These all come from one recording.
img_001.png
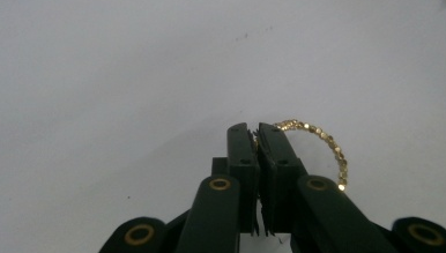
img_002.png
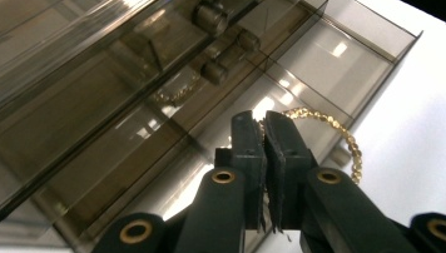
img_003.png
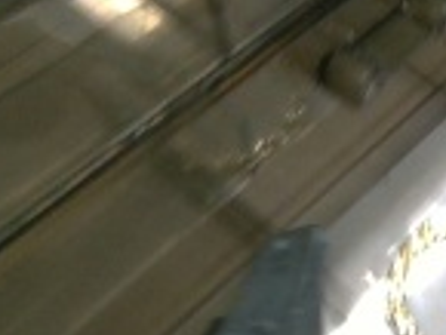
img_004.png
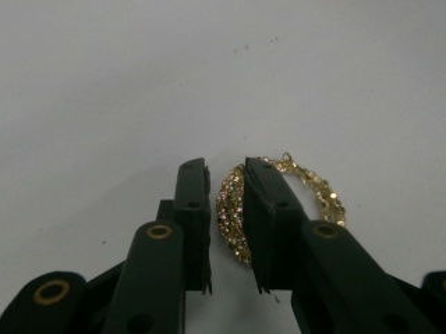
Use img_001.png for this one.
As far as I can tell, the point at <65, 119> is 13.6 cm from the camera.
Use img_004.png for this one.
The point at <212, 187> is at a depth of 11.1 cm.
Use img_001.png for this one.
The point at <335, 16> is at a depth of 16.6 cm.
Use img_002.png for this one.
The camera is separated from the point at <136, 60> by 9.3 cm.
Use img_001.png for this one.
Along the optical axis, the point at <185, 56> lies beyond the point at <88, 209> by 3.6 cm.
